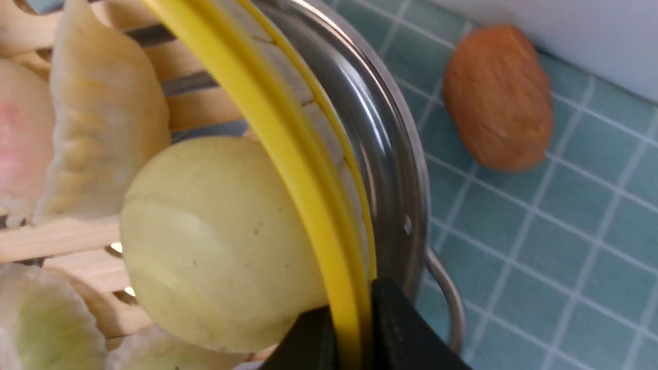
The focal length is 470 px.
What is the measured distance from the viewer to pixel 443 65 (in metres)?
0.332

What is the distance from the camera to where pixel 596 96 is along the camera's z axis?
32.5cm

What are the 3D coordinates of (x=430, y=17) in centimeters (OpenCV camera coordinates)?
(6.6, -12.6, 33.5)

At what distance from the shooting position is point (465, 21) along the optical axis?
33.5 centimetres

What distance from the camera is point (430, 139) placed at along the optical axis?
0.328m

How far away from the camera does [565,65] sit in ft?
1.075

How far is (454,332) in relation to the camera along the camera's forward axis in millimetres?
246

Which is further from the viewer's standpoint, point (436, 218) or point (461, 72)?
point (436, 218)

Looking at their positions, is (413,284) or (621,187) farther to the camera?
(621,187)

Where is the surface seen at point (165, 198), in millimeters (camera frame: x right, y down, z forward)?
(-33, 1, 89)

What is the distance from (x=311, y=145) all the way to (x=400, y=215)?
188 mm

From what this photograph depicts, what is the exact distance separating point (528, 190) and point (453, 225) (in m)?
0.057

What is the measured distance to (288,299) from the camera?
0.290 ft

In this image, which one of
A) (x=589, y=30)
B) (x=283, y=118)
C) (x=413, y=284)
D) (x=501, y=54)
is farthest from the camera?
(x=589, y=30)

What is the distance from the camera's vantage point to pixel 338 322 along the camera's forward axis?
0.085m

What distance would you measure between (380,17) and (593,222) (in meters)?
0.206

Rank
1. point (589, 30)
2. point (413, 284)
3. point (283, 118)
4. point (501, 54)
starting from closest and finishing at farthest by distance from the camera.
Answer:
point (283, 118) < point (413, 284) < point (501, 54) < point (589, 30)

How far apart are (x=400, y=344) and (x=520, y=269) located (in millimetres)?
259

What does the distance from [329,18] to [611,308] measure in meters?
0.260

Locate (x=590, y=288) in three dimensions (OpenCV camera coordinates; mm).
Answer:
(168, 63, 313)

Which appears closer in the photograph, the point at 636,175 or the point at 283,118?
the point at 283,118

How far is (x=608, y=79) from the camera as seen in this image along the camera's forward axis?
325 millimetres
